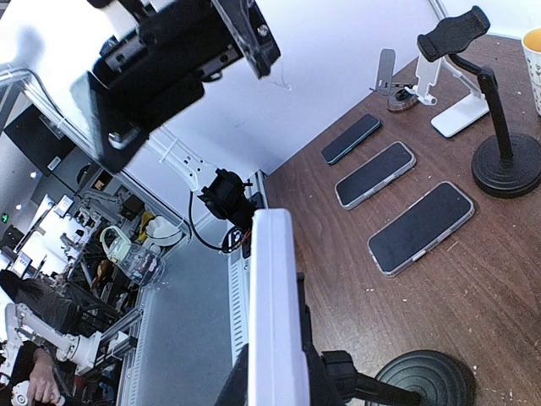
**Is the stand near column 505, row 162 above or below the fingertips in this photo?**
Above

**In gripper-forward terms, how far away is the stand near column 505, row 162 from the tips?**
22.2cm

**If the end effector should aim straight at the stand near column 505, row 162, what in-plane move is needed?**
Right 29.9cm, up 1.8cm

